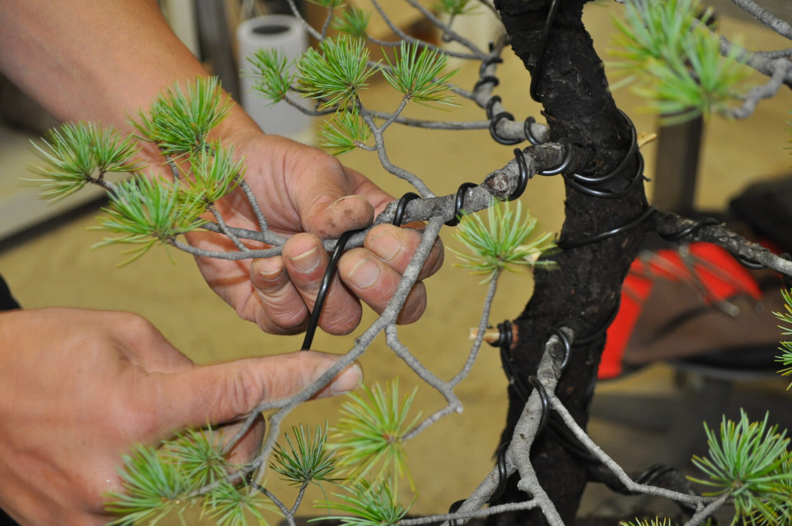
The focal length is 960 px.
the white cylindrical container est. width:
11.9cm
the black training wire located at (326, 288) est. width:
0.4cm
